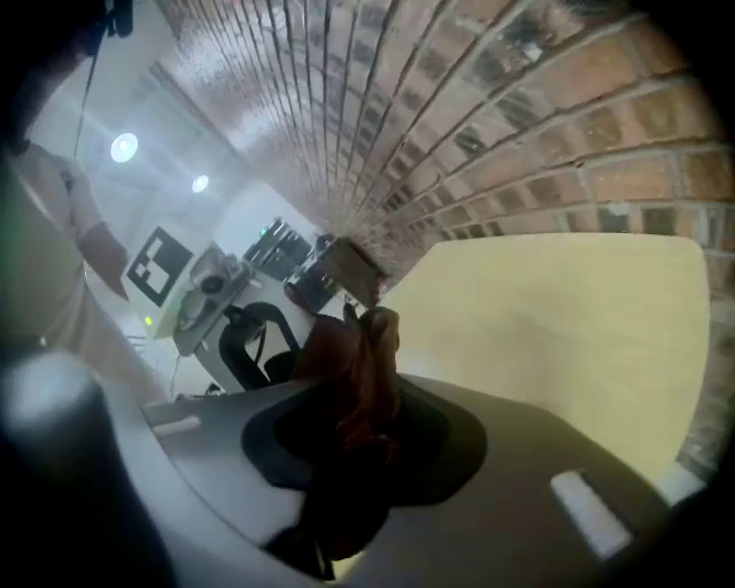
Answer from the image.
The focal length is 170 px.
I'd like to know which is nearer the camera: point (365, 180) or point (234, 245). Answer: Point (365, 180)
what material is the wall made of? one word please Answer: brick
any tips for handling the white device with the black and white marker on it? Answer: hold it by the sides and keep the marker uncovered so it stays readable.
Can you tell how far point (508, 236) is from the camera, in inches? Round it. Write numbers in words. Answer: Twelve inches
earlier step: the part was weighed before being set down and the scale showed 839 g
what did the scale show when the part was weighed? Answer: 839 g
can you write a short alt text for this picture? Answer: a fisheye view of a workspace with a brick wall, a pale yellow panel and some equipment beside a person in light clothing.
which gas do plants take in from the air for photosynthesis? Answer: carbon dioxide
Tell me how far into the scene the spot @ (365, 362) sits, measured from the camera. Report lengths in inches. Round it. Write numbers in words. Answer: Three inches
